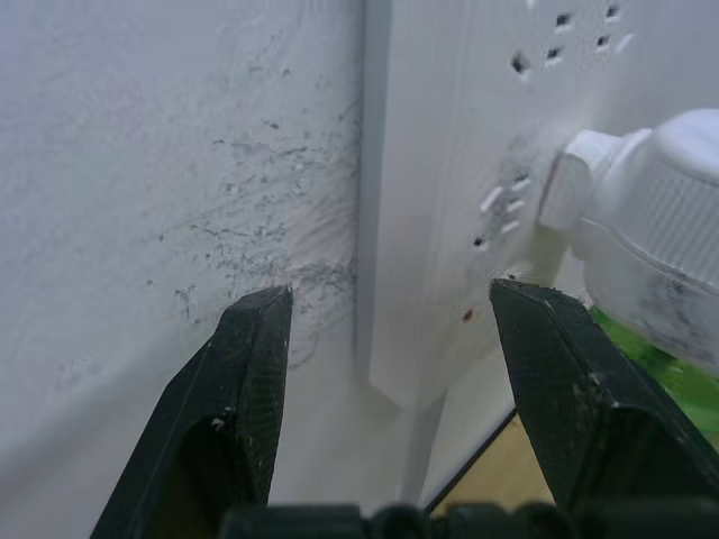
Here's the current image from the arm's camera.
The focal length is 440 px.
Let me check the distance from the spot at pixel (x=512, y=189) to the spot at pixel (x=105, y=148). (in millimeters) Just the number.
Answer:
102
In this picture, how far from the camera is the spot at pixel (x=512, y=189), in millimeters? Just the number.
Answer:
127
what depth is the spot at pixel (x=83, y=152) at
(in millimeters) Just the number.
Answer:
81
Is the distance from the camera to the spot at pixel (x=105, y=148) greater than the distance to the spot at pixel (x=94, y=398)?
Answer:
no
